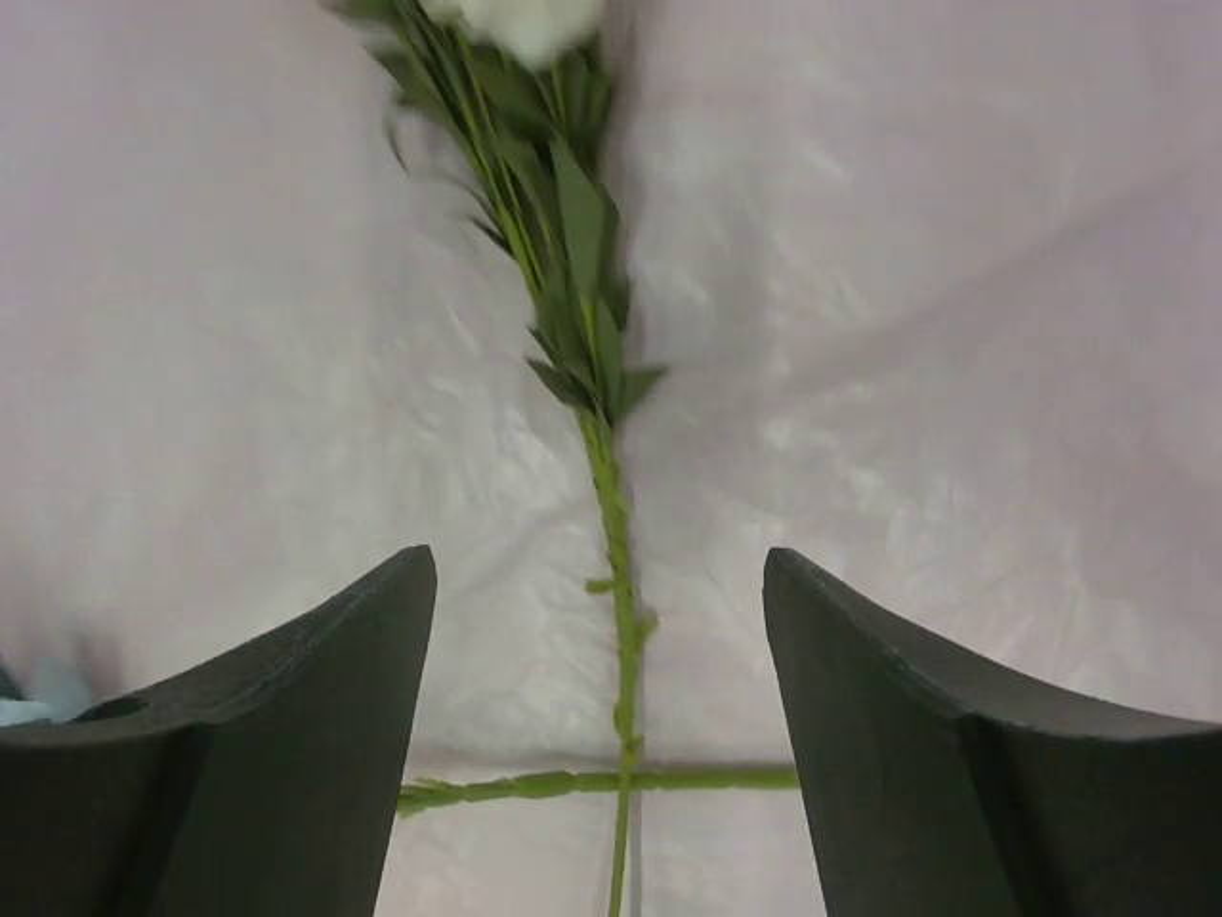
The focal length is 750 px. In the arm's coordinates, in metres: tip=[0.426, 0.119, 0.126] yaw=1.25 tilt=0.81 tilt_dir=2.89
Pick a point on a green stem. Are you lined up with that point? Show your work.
Green stem: pixel (430, 793)
Where the gripper would land if it went straight down: (623, 504)
Offset right in the image ≈ -0.070 m
Offset up in the image ≈ -0.104 m
Image right, in the arm's axes = (cos(yaw), sin(yaw)) = (cos(1.25), sin(1.25)) = (0.315, 0.949)
Image up, in the arm's axes = (-sin(yaw), cos(yaw)) = (-0.949, 0.315)
Move = offset right * image right + offset up * image up = -0.070 * (0.315, 0.949) + (-0.104) * (-0.949, 0.315) = (0.077, -0.099) m
New position = tip + move = (0.426, 0.119) + (0.077, -0.099) = (0.503, 0.020) m
Distance to move = sqrt(0.077^2 + (-0.099)^2) = 0.125 m
Lined up (within 0.02 m)? 0.125 >= 0.02, so no
